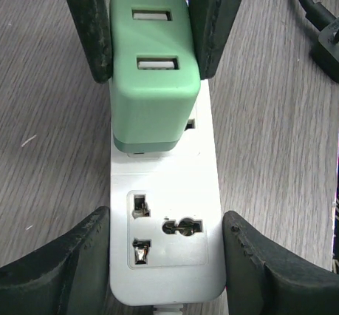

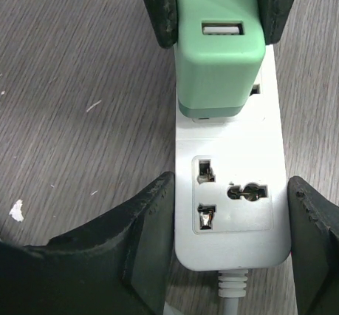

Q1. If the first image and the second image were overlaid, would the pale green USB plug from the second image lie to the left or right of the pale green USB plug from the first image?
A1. right

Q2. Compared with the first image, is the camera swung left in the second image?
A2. yes

